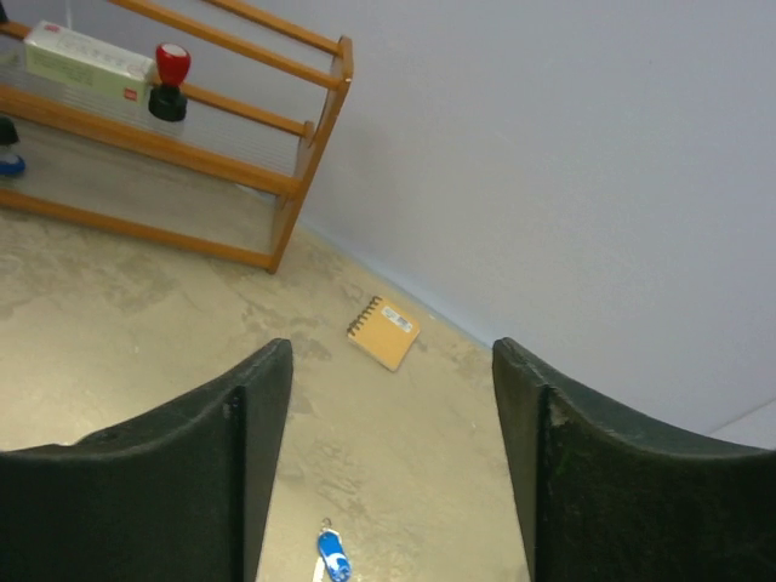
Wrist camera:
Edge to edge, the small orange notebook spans 3.3 inches.
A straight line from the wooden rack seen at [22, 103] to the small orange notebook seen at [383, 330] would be 18.8 inches long.
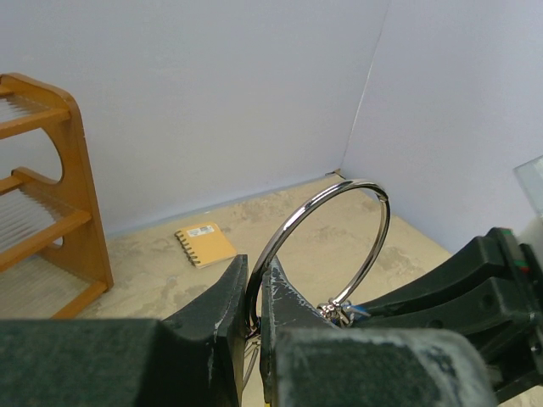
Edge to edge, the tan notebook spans 3.3 inches.
